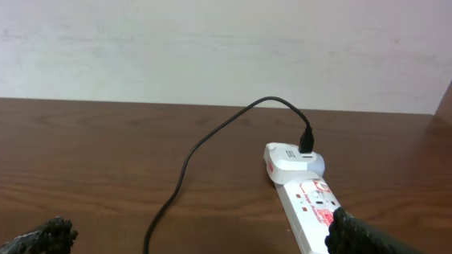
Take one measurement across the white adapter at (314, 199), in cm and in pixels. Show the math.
True size ≈ 6.4 cm
Opposite edges: (285, 212), (331, 192)
Apparent size = √((331 − 285)² + (212 − 192)²) = 50 px
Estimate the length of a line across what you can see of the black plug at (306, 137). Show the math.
True size ≈ 3.5 cm
Opposite edges: (306, 127), (306, 153)
Apparent size = 153 − 127 = 26 px
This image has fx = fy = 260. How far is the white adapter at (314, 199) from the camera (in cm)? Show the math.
Distance = focal length × true size / apparent size = 260 × 6.4 / 50 = 33.3 cm
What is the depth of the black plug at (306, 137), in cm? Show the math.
Distance = focal length × true size / apparent size = 260 × 3.5 / 26 = 35.0 cm
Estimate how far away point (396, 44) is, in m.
0.55
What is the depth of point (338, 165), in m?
0.42
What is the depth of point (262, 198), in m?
0.35
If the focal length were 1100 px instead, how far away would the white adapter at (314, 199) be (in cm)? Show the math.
Distance = focal length × true size / apparent size = 1100 × 6.4 / 50 = 140.8 cm
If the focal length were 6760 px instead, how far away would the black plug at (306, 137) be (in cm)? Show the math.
Distance = focal length × true size / apparent size = 6760 × 3.5 / 26 = 910.0 cm
